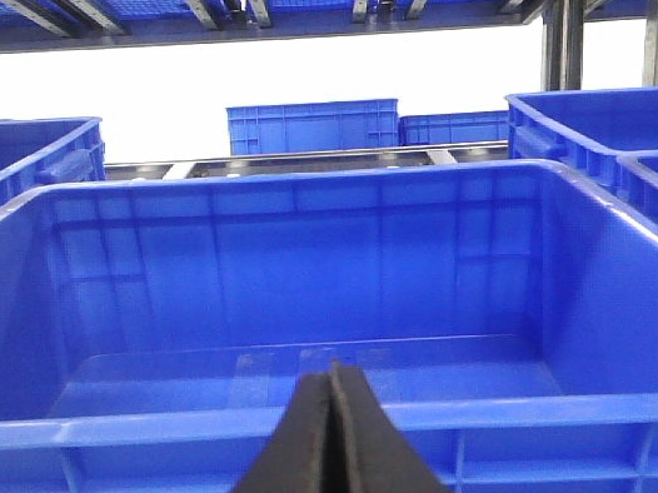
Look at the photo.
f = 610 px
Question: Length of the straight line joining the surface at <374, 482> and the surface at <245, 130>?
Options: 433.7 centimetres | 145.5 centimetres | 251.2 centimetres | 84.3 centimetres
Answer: 145.5 centimetres

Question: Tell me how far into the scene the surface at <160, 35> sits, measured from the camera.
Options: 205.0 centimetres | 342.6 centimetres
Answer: 205.0 centimetres

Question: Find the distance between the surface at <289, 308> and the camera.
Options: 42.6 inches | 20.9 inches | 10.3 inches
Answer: 20.9 inches

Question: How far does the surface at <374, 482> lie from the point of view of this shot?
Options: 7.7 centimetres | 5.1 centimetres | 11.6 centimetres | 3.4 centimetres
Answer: 7.7 centimetres

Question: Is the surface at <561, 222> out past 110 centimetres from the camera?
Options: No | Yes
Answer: No

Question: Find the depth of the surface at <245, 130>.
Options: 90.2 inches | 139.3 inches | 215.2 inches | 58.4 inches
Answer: 58.4 inches

